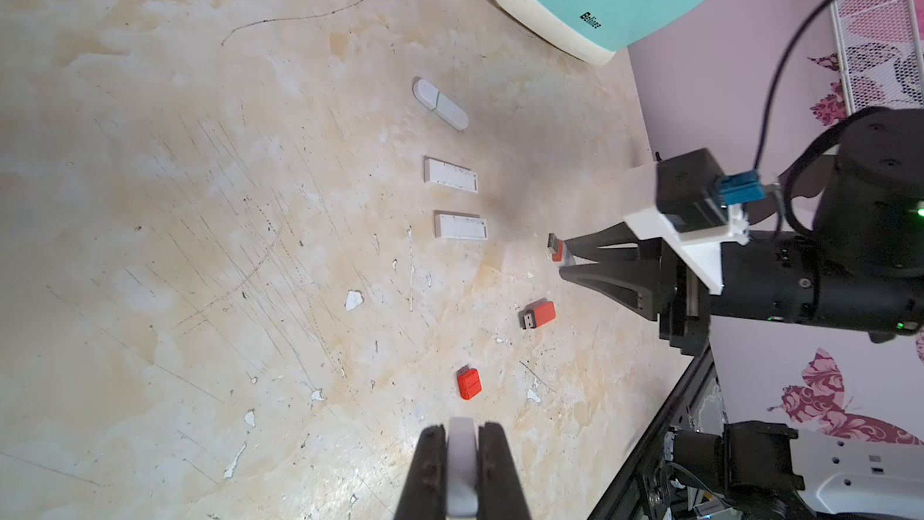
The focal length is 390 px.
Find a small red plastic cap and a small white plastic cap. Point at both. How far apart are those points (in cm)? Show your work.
Small red plastic cap: at (468, 380), depth: about 30.1 cm
Small white plastic cap: at (460, 426), depth: about 9.1 cm
Gap across the image: about 6.7 cm
Depth gap = 30.1 - 9.1 = 21.0 cm
Straight-line distance = sqrt(gap across the image^2 + depth gap^2) = sqrt(6.7^2 + 21.0^2) = 22.0 cm
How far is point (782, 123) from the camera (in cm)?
65.9
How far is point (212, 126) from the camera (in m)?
0.211
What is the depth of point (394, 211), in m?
0.288
